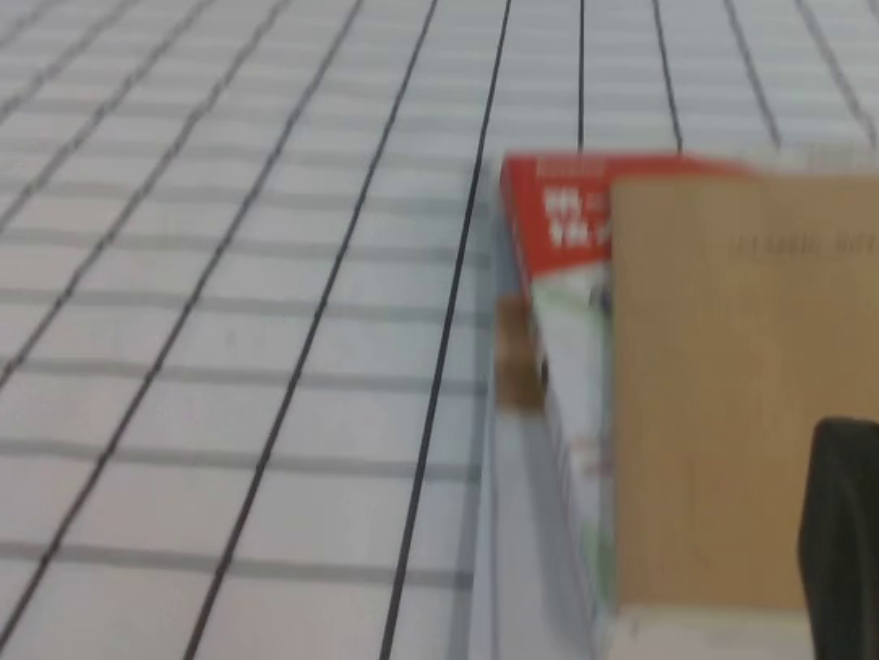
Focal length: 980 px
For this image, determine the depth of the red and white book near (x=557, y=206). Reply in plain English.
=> Looking through the camera, the red and white book near (x=557, y=206) is about 38.4 centimetres away.
